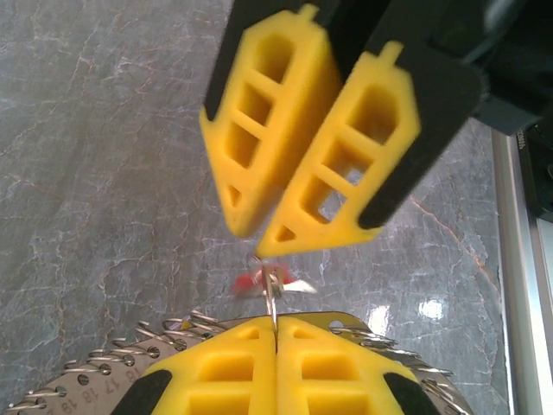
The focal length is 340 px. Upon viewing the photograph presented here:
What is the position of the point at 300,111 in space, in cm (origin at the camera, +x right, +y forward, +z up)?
(0.7, 8.2, 2.3)

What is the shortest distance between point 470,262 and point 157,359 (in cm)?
22.3

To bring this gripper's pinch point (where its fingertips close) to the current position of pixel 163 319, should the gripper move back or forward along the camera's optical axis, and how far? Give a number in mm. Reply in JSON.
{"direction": "forward", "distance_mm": 90}

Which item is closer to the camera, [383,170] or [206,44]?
[383,170]

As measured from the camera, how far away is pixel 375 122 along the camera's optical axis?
0.08m

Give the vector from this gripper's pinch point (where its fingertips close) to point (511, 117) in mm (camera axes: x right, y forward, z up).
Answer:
(70, 7, 62)

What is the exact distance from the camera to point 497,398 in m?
0.19

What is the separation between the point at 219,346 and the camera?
0.243ft

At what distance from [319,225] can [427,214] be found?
0.20 meters

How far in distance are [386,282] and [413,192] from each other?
0.278 ft

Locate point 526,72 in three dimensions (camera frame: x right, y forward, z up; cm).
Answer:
(6.5, 8.6, 3.5)

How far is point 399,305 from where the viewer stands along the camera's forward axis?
0.21 meters

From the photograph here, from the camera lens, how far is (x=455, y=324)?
0.703ft

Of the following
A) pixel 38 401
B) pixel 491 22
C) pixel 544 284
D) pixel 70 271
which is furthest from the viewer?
pixel 544 284

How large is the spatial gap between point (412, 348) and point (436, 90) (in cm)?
17.9

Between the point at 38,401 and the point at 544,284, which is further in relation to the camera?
the point at 544,284

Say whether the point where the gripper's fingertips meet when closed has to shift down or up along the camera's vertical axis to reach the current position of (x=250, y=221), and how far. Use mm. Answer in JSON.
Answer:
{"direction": "up", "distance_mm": 31}

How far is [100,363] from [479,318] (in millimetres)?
221

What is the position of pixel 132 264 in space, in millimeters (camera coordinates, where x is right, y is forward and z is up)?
(-81, 196, -33)

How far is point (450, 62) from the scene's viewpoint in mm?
63

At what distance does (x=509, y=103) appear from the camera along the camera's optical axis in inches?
3.75

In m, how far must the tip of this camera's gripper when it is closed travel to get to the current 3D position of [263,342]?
0.02

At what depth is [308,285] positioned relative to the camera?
20.7cm

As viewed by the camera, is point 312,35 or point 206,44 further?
point 206,44

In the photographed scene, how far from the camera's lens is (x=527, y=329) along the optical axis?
224 millimetres

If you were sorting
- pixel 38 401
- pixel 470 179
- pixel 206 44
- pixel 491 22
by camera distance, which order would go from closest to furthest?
1. pixel 491 22
2. pixel 38 401
3. pixel 470 179
4. pixel 206 44

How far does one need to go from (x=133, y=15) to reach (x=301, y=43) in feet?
1.05
